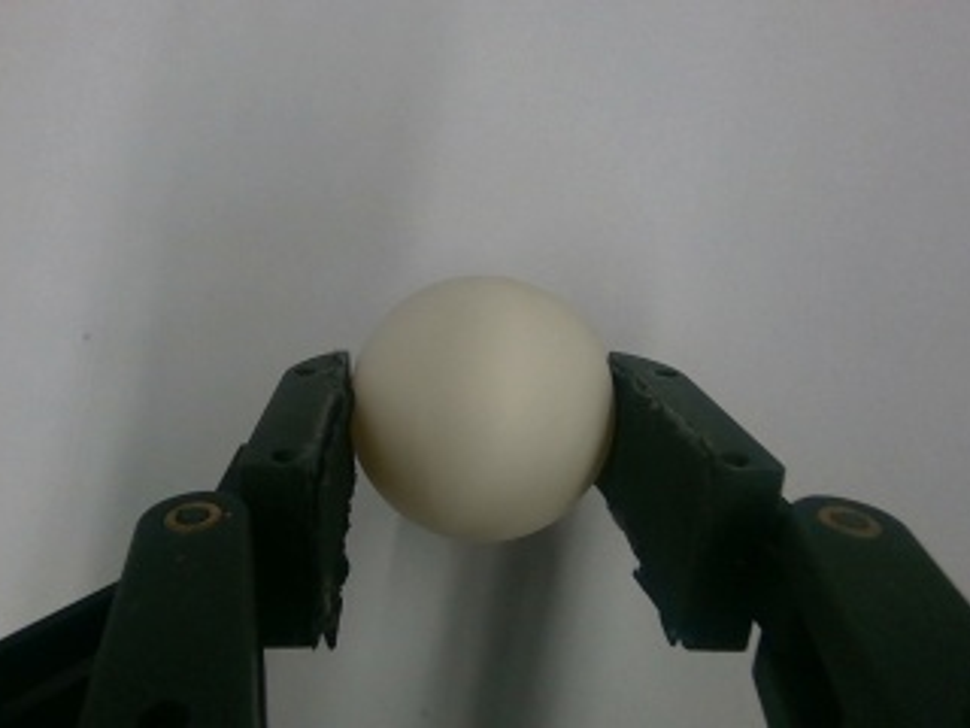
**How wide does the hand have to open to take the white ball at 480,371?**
3.3 cm

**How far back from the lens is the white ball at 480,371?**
7.8 cm

